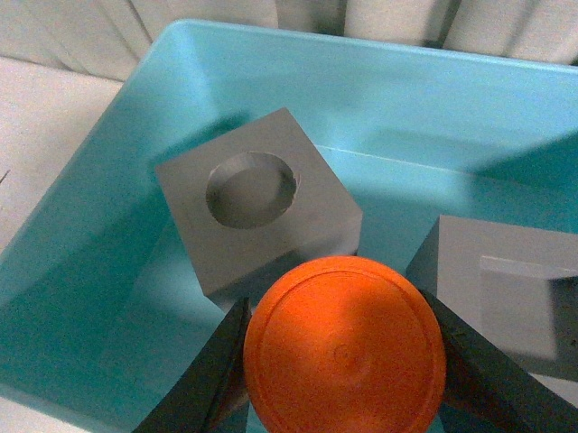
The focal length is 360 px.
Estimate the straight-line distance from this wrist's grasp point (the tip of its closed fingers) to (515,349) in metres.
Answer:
0.108

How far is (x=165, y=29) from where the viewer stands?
239mm

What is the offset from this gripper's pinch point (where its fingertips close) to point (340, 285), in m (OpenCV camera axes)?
(0.004, -0.007, -0.014)

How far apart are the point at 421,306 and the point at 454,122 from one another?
194mm

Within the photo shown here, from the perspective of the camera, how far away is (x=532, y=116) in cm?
21.8

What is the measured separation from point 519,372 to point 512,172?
0.238m

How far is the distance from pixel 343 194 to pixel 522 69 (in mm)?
121

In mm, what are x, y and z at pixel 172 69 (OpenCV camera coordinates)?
(-81, -106, 250)

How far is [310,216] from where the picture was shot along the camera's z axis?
0.186 meters

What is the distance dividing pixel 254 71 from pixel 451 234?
0.172 m

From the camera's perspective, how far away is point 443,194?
273 mm

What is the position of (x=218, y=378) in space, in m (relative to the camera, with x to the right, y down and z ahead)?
(-0.014, 0.030, 0.068)

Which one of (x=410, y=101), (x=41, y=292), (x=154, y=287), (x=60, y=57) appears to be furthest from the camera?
(x=60, y=57)

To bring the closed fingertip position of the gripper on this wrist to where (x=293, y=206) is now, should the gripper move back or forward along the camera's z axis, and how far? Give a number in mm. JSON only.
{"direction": "forward", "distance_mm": 90}

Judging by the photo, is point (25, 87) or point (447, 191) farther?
point (25, 87)

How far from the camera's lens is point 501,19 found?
0.190 m

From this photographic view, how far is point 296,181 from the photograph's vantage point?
7.73 inches

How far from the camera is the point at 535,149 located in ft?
0.780

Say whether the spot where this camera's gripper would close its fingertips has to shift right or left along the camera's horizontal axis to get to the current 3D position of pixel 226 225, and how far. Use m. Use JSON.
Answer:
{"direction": "left", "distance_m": 0.042}

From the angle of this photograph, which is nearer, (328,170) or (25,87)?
(328,170)

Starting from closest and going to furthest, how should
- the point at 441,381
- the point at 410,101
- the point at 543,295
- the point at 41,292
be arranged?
the point at 441,381, the point at 543,295, the point at 41,292, the point at 410,101

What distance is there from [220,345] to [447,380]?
0.166ft

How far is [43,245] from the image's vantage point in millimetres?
183

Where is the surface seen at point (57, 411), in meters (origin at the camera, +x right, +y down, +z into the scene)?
(-0.089, 0.073, 0.136)

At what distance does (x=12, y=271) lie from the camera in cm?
16.9

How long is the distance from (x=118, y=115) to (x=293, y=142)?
0.349ft
